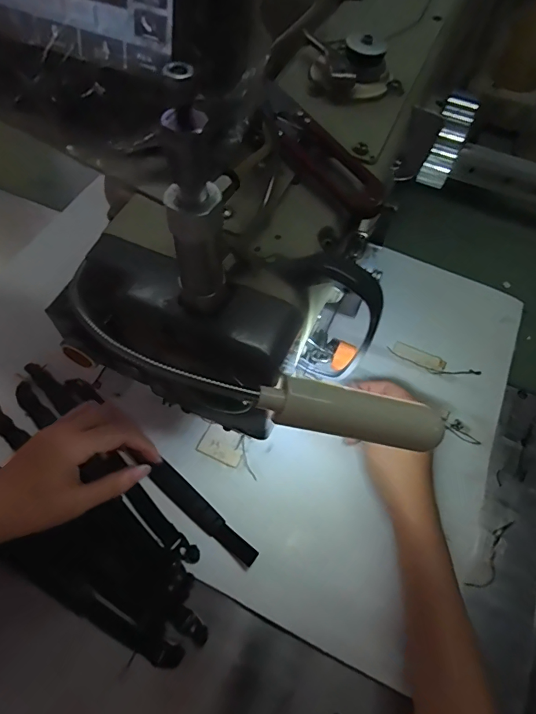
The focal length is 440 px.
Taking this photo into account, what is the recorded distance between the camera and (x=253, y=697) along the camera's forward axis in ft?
1.027

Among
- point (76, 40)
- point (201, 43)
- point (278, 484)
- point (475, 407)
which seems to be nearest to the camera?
point (201, 43)

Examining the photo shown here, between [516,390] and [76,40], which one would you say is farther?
[516,390]

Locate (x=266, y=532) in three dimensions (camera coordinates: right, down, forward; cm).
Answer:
(-0.1, 14.6, 36.7)

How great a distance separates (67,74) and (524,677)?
49.1 centimetres

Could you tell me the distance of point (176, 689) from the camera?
0.314 m

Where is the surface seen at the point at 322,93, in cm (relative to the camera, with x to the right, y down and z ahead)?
(3.3, -16.1, 26.9)

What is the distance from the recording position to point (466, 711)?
281mm

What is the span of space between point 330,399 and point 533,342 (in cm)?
37.2

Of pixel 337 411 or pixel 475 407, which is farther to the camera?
pixel 475 407

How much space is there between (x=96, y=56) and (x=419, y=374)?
0.366 meters

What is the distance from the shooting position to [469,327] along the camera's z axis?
1.537ft

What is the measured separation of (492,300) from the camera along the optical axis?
48.6 cm

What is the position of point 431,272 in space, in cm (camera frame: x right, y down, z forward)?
(18.4, -9.5, 49.6)

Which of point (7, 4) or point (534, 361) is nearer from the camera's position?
point (7, 4)

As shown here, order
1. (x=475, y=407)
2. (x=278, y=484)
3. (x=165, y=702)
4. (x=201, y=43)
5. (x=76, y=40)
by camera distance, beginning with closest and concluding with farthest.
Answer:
(x=201, y=43) → (x=76, y=40) → (x=165, y=702) → (x=278, y=484) → (x=475, y=407)

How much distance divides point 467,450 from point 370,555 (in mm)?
134

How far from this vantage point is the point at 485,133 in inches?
21.17

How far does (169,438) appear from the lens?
393mm

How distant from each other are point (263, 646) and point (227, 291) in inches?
11.00

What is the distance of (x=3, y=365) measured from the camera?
0.426 m

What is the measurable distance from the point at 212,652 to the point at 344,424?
0.782 ft

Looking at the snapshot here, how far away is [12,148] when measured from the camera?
537 millimetres
